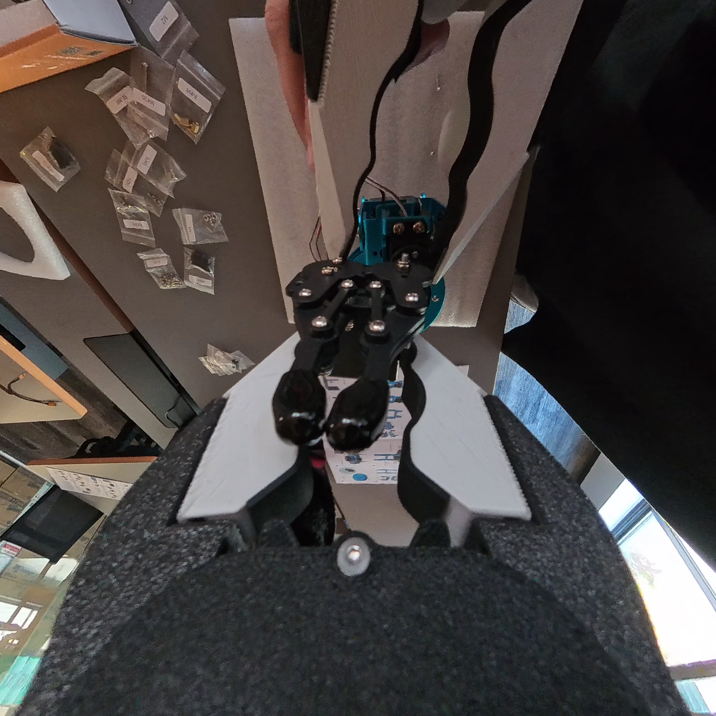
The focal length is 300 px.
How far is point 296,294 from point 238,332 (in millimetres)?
425

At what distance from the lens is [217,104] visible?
11.84 inches

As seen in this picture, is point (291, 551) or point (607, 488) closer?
point (291, 551)

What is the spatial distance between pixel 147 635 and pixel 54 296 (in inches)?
24.48

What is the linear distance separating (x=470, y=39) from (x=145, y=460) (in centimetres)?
181.8

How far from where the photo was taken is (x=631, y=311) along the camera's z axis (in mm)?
265

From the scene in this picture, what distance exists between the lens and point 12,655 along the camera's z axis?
3023 mm

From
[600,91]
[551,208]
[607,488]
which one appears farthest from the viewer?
[607,488]

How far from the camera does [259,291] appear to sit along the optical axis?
0.438m

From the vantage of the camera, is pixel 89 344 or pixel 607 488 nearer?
pixel 89 344

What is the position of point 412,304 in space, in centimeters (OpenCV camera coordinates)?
(1.7, -1.7, 9.7)

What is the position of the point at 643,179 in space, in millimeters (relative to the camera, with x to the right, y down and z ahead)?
(237, -149, 254)

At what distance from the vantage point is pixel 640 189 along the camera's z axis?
0.255 meters

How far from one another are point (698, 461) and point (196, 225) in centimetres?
52.6

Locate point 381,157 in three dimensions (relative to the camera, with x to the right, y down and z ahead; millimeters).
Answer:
(24, -209, 319)

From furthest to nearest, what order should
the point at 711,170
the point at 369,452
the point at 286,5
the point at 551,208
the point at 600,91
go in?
the point at 369,452 > the point at 551,208 > the point at 600,91 > the point at 711,170 > the point at 286,5

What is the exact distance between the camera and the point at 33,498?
3.293 m

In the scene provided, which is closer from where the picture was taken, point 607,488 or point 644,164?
point 644,164

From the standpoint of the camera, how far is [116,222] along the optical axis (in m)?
0.385

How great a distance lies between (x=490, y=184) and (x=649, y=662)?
13.8 centimetres

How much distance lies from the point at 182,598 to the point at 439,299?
191mm

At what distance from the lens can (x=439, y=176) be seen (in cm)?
32.8

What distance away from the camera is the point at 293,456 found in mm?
73
